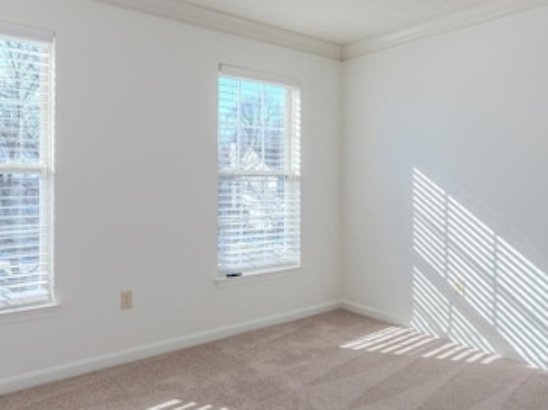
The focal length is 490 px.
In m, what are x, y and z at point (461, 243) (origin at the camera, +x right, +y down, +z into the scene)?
(1.42, 0.28, 3.77)

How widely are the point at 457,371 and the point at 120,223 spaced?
8.07 ft

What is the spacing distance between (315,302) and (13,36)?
3.23 meters

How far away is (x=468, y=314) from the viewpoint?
3.76 metres

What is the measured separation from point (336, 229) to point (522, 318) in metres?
1.80

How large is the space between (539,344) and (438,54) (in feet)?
7.41

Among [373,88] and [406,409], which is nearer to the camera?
[406,409]

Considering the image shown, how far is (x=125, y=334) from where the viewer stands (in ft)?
11.3

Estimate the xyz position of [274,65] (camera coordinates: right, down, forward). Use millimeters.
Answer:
(0, -1221, 4175)

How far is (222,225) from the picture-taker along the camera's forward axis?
4.00m

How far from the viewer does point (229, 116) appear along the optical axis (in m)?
3.97

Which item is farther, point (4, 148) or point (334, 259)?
point (334, 259)

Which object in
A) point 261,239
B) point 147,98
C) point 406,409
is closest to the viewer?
point 406,409

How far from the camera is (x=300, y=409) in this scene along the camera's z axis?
2.79 metres

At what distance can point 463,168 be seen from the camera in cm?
375

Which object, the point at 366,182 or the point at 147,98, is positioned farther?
the point at 366,182

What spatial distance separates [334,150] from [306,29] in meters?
1.18

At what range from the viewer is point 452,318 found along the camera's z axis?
388cm

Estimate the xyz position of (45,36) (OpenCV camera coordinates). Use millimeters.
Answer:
(-1413, -1051, 2976)

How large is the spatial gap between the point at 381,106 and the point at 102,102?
2.39m

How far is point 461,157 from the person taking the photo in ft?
12.3

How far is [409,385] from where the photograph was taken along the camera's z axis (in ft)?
10.2

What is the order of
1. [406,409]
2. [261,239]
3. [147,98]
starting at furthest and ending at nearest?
[261,239] → [147,98] → [406,409]
